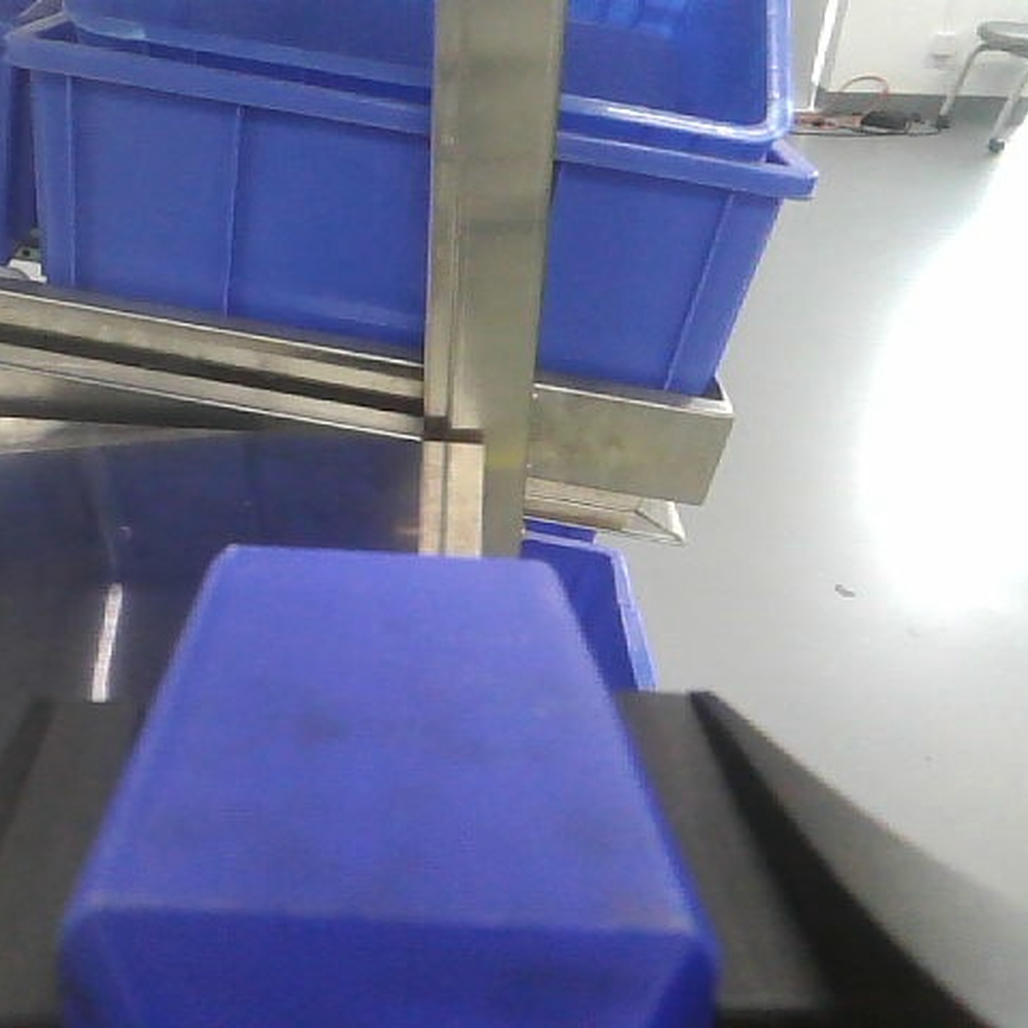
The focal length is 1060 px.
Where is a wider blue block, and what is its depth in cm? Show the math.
Pixel: (384, 819)
Edge pixels: (121, 788), (645, 788)
Apparent span = 645 - 121 = 524 px
Actual span ≈ 3.9 cm
Distance = focal length · actual span / apparent span = 1060 · 3.9 / 524 = 7.9 cm
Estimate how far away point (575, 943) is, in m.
0.067
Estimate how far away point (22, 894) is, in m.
0.082
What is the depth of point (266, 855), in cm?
7.3
